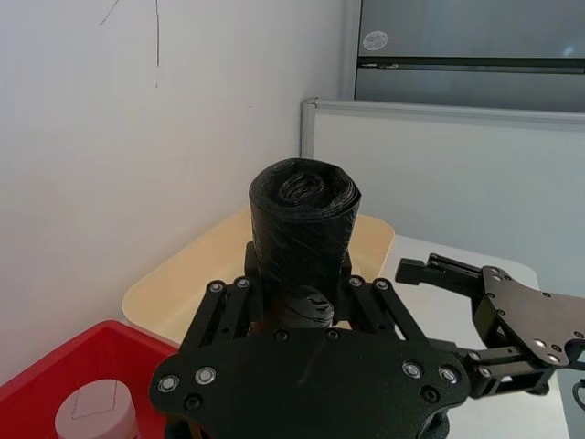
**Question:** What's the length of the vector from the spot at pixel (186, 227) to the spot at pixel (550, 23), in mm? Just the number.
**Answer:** 875

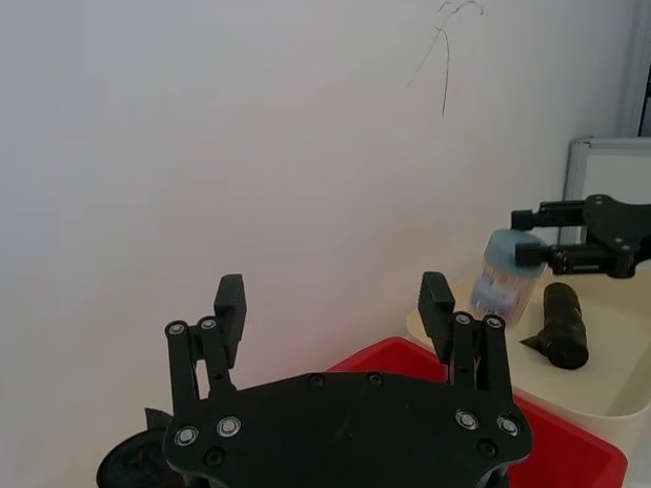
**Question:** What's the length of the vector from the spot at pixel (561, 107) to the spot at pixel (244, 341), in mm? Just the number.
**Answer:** 727

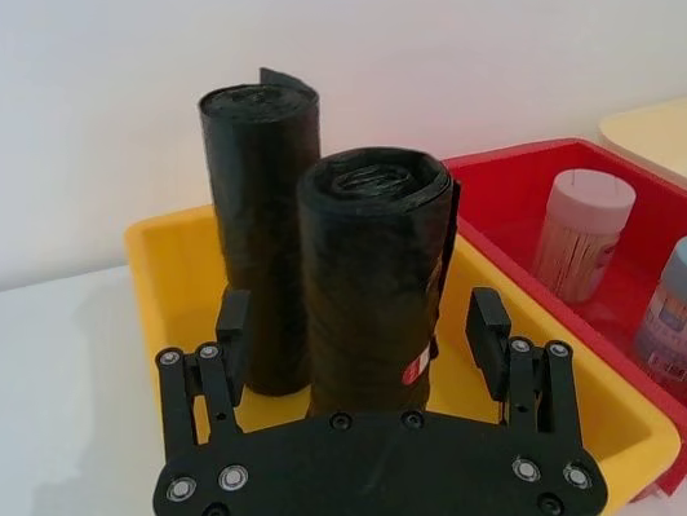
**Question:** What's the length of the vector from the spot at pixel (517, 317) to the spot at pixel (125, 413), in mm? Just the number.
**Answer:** 214

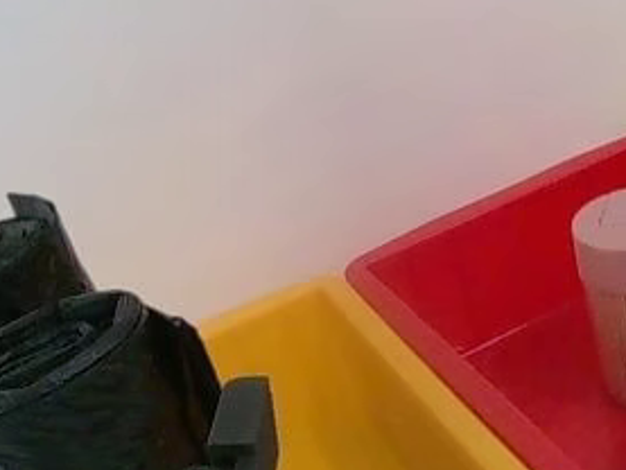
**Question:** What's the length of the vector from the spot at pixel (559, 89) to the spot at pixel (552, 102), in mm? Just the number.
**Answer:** 8

